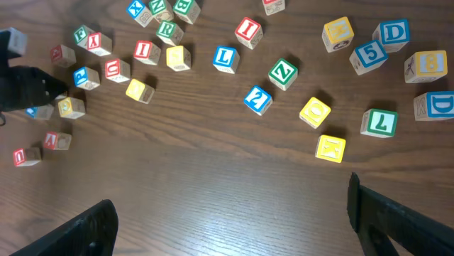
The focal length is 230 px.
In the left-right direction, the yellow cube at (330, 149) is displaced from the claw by 5 inches right.
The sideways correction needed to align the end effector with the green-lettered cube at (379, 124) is 7 inches right.
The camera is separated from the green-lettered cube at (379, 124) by 11 inches.
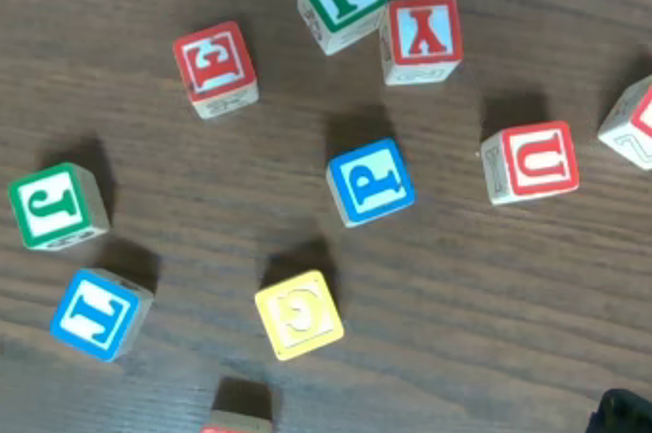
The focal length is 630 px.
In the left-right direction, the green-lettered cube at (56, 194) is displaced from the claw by 4 inches left.
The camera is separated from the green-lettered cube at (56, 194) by 10 inches.
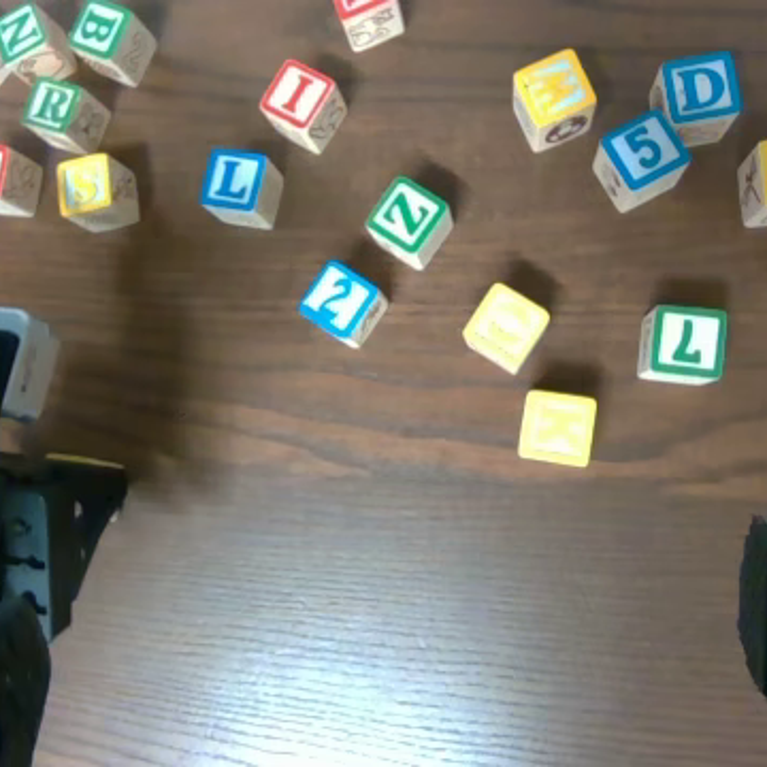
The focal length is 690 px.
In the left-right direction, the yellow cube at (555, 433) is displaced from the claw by 3 inches right.
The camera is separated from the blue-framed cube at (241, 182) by 14 inches.
